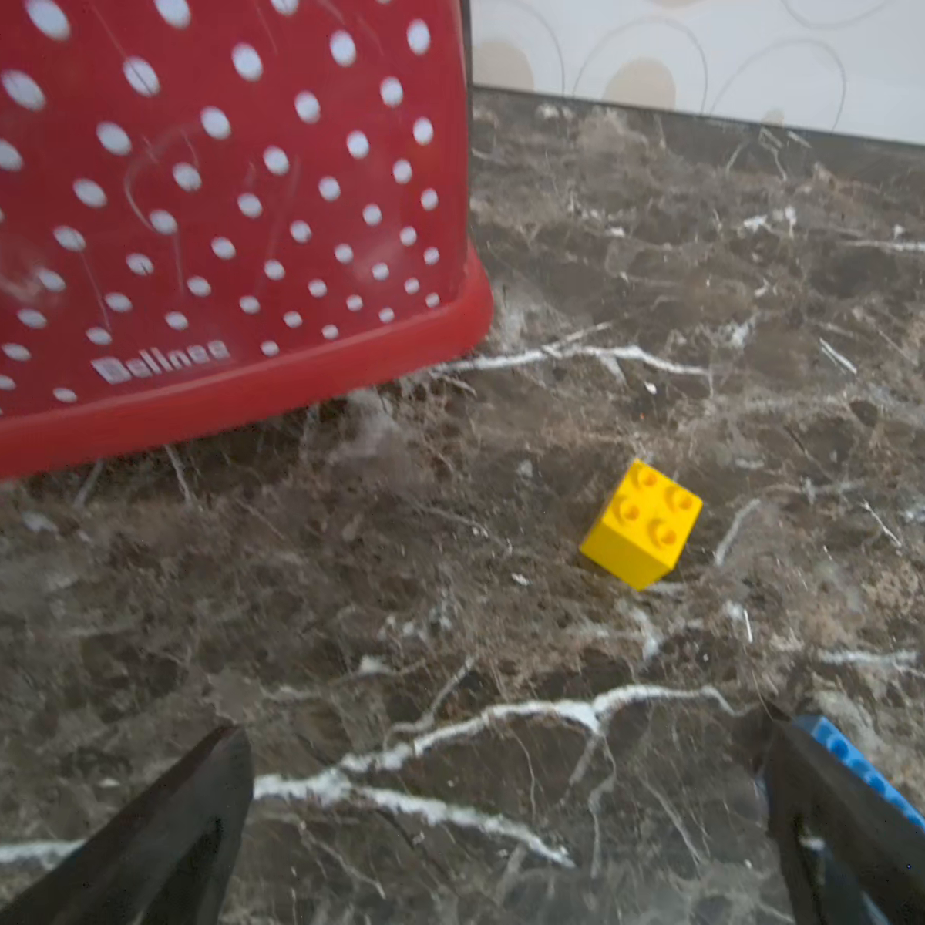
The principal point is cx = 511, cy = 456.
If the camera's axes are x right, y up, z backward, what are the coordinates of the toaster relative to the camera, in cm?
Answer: (-11.1, 6.0, -14.7)
